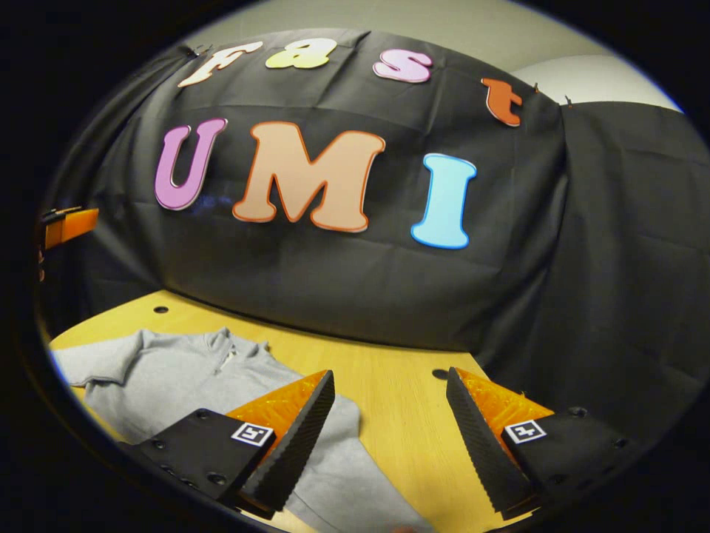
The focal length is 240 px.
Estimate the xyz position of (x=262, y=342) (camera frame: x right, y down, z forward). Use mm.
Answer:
(-247, 217, 557)

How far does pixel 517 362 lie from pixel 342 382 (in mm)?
686

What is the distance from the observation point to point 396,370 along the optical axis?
550 millimetres

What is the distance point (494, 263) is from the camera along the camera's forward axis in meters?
0.645

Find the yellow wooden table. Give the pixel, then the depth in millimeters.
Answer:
(396, 384), 485 millimeters

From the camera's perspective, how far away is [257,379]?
1.334 ft

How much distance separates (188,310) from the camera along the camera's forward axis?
62.8 centimetres

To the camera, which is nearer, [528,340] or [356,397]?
[356,397]

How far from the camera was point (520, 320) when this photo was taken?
67.0 centimetres

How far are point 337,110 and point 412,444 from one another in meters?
0.928

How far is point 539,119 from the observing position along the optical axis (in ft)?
1.993

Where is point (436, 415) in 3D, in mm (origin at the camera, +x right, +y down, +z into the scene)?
(153, 345, 373)

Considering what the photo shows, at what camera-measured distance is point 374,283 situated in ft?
2.128

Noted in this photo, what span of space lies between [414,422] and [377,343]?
0.349 metres

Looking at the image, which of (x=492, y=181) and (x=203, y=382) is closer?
(x=203, y=382)

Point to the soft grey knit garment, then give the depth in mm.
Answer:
(211,374), 381 mm

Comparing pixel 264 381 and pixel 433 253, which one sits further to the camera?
pixel 433 253

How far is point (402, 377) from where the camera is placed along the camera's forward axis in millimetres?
519

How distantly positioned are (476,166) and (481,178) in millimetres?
48
